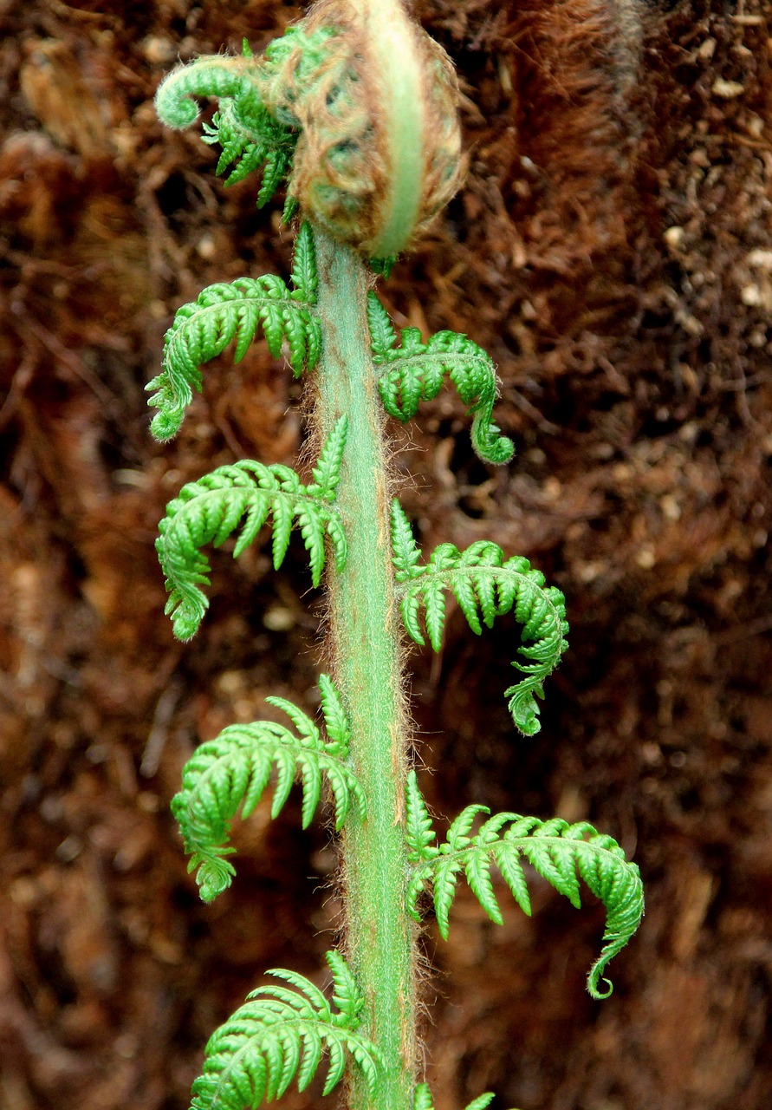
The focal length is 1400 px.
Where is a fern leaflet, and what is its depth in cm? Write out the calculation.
Pixel: (545, 856)
Edge pixels: (410, 840), (642, 900)
Size in pixels = sqrt((642 - 410)**2 + (900 - 840)**2) = 240 px
Actual size ~ 5.5 cm
Distance = focal length * actual size / size in pixels = 1400 * 5.5 / 240 = 32.1 cm
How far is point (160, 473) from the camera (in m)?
0.417
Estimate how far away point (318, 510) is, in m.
0.323
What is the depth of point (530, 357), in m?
0.423
